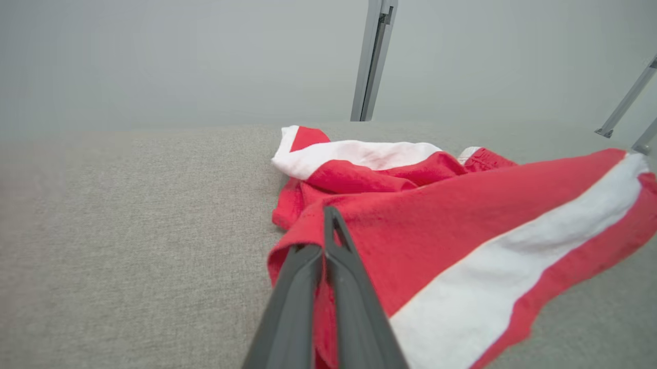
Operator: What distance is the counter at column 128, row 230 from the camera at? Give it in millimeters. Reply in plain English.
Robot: Measured from the camera, the counter at column 128, row 230 is 168 mm away.
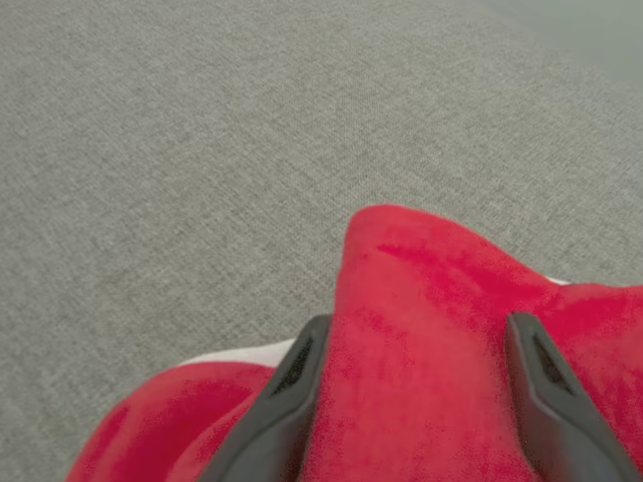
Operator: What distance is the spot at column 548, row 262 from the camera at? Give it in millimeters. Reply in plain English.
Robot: Measured from the camera, the spot at column 548, row 262 is 138 mm away.
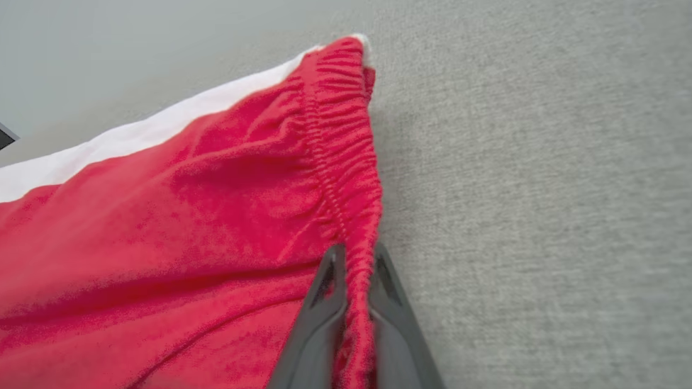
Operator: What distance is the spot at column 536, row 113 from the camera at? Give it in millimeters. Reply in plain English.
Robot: Measured from the camera, the spot at column 536, row 113 is 117 mm away.
